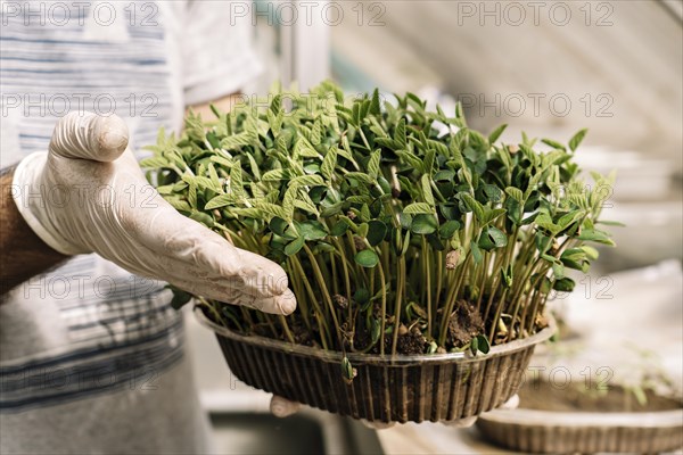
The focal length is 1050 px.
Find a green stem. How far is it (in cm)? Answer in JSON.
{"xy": [397, 302], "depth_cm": 59.9}
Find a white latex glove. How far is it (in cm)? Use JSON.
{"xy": [133, 220], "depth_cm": 58.4}
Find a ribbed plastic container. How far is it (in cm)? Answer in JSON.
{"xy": [379, 377], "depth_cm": 60.9}
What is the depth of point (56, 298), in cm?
82.9
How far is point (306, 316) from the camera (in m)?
0.628
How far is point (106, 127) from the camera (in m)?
0.566
